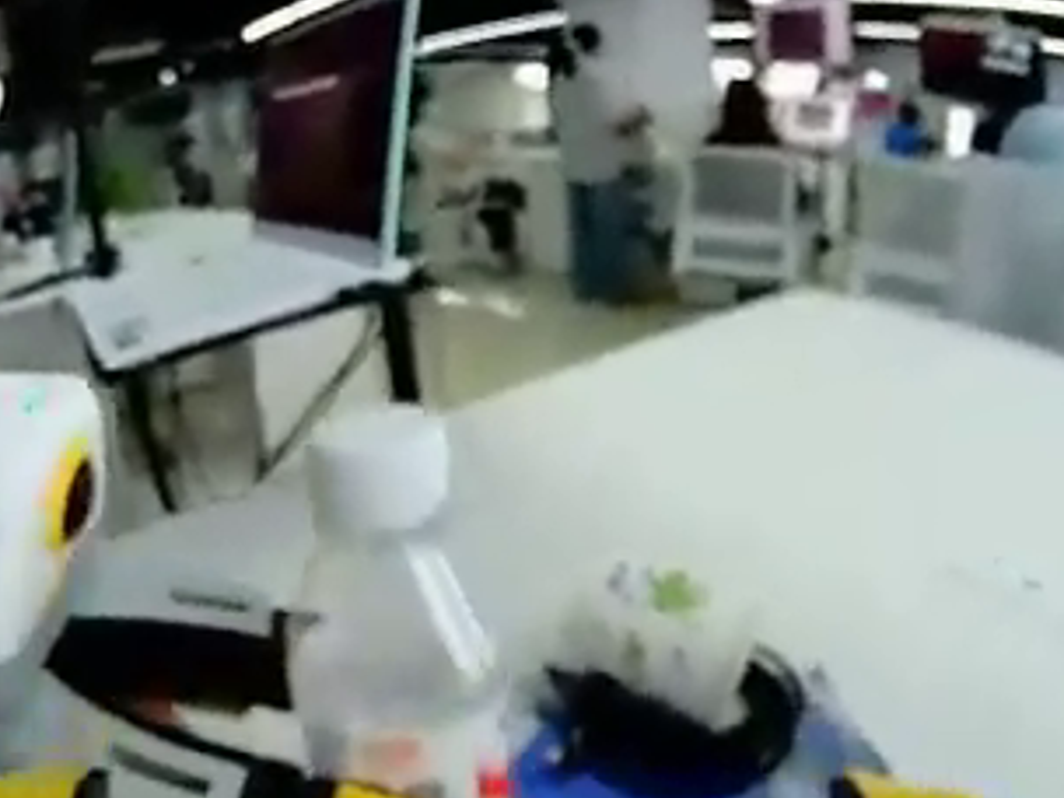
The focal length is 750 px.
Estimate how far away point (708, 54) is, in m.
4.70
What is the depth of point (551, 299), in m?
4.01
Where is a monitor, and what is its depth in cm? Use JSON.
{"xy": [341, 68], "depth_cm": 62.0}
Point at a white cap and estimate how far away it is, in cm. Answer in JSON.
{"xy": [379, 460], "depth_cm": 15.4}
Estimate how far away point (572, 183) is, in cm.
366.4
